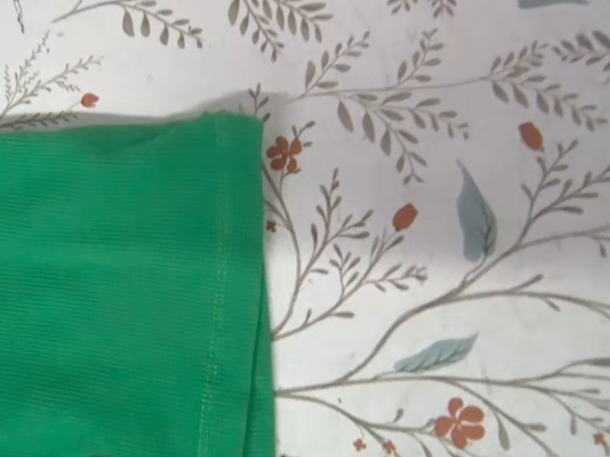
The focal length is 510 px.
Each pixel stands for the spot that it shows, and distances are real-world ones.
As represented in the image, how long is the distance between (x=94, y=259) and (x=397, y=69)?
13.1 cm

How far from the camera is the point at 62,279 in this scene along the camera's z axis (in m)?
0.18

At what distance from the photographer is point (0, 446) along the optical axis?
181mm

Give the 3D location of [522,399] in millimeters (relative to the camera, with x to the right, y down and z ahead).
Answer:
(70, 54, 196)

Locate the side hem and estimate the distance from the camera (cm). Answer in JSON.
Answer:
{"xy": [215, 388], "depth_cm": 18.6}

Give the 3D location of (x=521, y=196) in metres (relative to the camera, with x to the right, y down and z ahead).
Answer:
(0.072, -0.011, 0.197)

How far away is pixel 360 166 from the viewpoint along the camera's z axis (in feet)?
0.64

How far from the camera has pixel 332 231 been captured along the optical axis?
19.3 cm

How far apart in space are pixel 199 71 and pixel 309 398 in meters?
0.12

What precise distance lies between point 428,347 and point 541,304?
1.57 inches

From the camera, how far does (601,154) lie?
199mm

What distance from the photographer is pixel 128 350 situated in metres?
0.18

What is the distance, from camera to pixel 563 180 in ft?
0.65

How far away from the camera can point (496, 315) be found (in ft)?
0.64

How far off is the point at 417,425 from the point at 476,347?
0.03m
